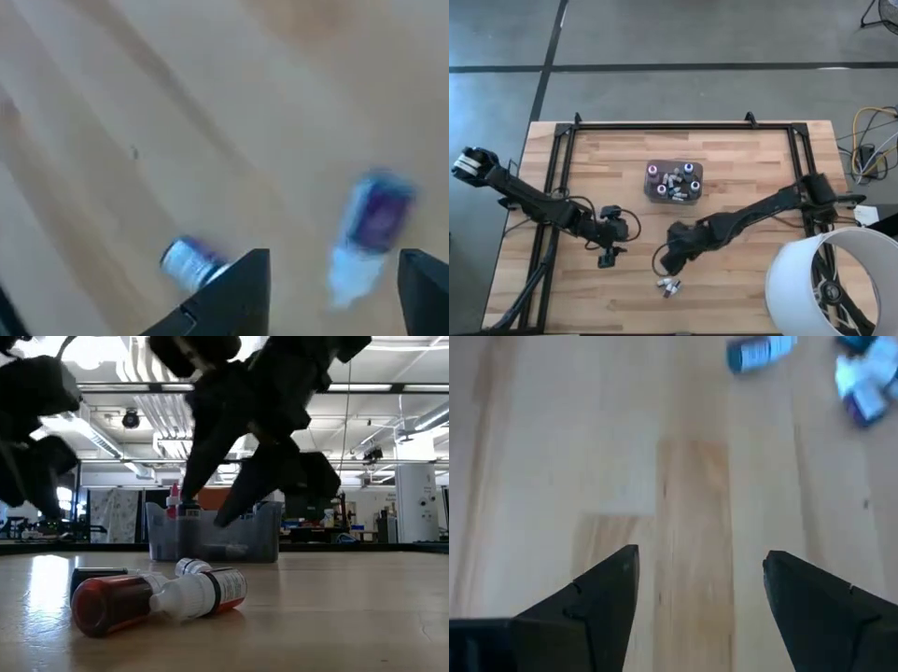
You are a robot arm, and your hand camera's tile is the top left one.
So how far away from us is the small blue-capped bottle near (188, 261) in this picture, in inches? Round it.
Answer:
That's 7 in.
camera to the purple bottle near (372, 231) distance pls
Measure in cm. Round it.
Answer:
I'd say 15 cm.
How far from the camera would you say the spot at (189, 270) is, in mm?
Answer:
Looks like 186 mm.
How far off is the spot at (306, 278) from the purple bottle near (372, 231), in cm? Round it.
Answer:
approx 4 cm
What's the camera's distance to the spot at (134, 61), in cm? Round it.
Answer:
About 22 cm.
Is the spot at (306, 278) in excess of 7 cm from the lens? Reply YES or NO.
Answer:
YES
